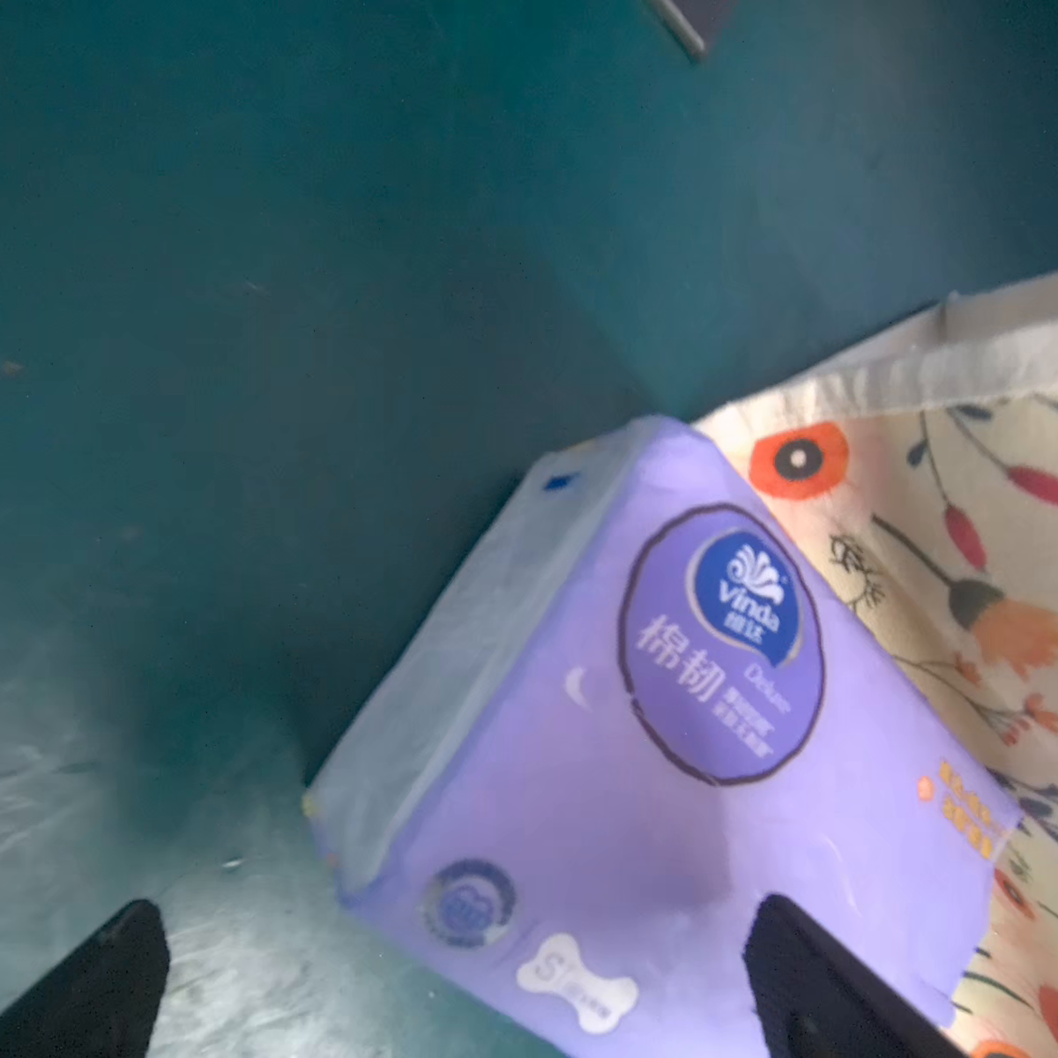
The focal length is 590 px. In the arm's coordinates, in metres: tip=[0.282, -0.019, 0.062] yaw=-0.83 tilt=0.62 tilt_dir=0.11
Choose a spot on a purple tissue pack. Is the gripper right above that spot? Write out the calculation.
Purple tissue pack: at (641, 740)
Going straight down, the gripper lands at: (462, 880)
Offset right in the image ≈ 0.027 m
Offset up in the image ≈ 0.021 m
Image right, in the arm's axes = (cos(yaw), sin(yaw)) = (cos(-0.83), sin(-0.83)) = (0.675, -0.738)
Image up, in the arm's axes = (-sin(yaw), cos(yaw)) = (0.738, 0.675)
Move = offset right × image right + offset up × image up = 0.027 × (0.675, -0.738) + 0.021 × (0.738, 0.675) = (0.034, -0.006) m
Goal = tip + move = (0.282, -0.019) + (0.034, -0.006) = (0.316, -0.025) m
Length of the move = √(0.034² + (-0.006)²) = 0.035 m
Lined up (within 0.02 m)? 0.035 ≥ 0.02, so no
